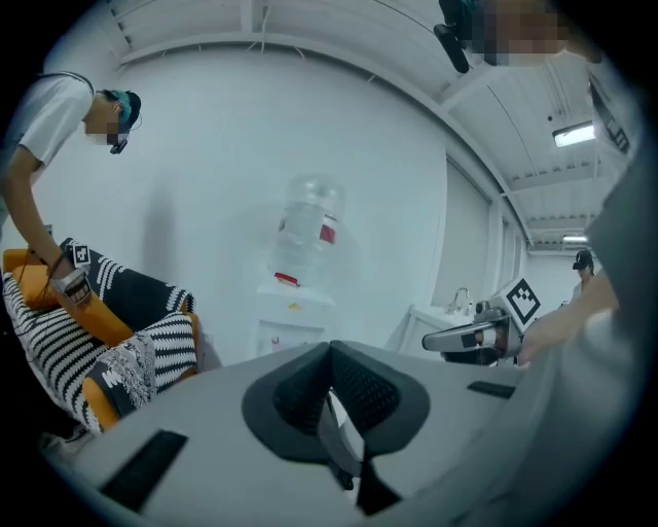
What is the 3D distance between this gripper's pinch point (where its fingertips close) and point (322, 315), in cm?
46.7

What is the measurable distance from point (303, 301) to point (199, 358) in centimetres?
85.3

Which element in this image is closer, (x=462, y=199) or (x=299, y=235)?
(x=299, y=235)

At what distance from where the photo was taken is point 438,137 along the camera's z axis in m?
1.17

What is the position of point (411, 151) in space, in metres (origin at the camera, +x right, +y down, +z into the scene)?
(0.696, -0.927, 1.043)

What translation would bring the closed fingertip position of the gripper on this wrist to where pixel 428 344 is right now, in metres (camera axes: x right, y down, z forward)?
(0.137, 0.065, 0.079)

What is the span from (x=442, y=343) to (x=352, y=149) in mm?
1128

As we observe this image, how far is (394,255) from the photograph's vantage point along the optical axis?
39.87 inches

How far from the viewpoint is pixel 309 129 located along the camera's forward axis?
81.8 centimetres

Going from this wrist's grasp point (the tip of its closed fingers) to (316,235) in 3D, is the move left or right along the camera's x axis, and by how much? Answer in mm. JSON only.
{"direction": "left", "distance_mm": 52}

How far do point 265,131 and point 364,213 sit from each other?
811 millimetres

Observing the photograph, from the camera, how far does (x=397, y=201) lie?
1005 millimetres

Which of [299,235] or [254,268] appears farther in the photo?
[254,268]

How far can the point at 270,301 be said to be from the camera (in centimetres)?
50.1

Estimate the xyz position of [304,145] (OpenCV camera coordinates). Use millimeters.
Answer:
(-142, -720, 818)

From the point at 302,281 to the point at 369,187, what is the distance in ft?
2.47

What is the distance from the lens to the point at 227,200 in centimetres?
72.8

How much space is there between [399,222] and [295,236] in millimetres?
788

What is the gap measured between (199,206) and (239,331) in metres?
0.74

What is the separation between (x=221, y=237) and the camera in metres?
0.73

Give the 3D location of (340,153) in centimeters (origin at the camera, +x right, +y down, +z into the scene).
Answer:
(8.2, -70.0, 87.7)

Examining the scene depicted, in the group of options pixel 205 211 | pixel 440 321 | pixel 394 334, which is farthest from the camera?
pixel 394 334

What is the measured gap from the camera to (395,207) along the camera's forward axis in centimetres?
100.0

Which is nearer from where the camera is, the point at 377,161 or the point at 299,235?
the point at 299,235

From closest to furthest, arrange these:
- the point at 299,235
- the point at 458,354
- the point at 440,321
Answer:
the point at 458,354 → the point at 299,235 → the point at 440,321

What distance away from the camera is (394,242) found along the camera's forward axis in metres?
1.01

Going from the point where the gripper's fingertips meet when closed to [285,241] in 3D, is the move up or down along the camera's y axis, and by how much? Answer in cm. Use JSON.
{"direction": "up", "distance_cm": 13.4}
